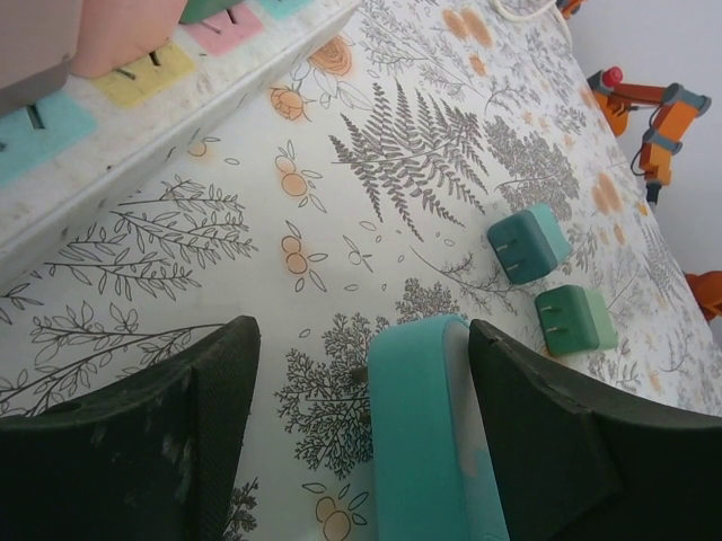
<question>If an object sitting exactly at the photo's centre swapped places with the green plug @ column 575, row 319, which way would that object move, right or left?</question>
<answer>right</answer>
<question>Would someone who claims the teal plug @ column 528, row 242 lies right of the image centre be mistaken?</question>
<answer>no</answer>
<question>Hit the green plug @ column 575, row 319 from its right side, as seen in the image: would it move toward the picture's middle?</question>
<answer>yes</answer>
